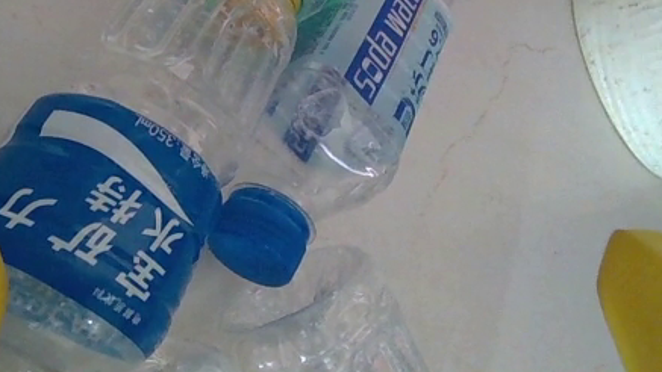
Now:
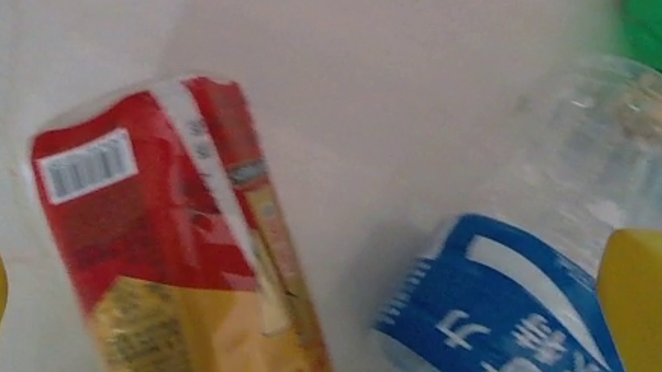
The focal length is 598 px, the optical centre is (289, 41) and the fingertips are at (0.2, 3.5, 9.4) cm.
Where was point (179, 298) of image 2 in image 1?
out of view
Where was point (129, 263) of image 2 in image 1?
out of view
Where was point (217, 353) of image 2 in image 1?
out of view
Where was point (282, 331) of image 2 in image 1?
out of view
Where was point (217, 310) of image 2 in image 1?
out of view
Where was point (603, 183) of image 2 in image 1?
[187, 47]
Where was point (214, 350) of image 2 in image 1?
out of view
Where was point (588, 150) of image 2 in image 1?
[175, 17]
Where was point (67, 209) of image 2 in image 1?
out of view
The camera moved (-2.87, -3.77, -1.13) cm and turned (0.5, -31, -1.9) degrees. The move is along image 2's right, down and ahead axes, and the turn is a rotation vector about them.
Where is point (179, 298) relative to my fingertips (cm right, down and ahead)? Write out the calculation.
Match in image 1: out of view, so can't triangulate
Depth ≈ 13.8 cm
Right of the camera = (x - centre x) · depth / focal length = (179 - 289) · 13.8 / 598 = -2.5 cm
Down from the camera = (y - centre y) · depth / focal length = (298 - 41) · 13.8 / 598 = 5.9 cm
From the fingertips = (right, down, depth) - fingertips = (-2.5, 5.9, 13.8) - (0.2, 3.5, 9.4) = (-2.7, 2.4, 4.4) cm
Between the fingers? no
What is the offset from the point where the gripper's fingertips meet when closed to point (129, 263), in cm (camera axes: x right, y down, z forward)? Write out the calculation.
Match in image 1: out of view, so can't triangulate
Depth ≈ 14.1 cm
Right of the camera = (x - centre x) · depth / focal length = (129 - 289) · 14.1 / 598 = -3.8 cm
Down from the camera = (y - centre y) · depth / focal length = (263 - 41) · 14.1 / 598 = 5.2 cm
From the fingertips = (right, down, depth) - fingertips = (-3.8, 5.2, 14.1) - (0.2, 3.5, 9.4) = (-4.0, 1.7, 4.7) cm
Between the fingers? no
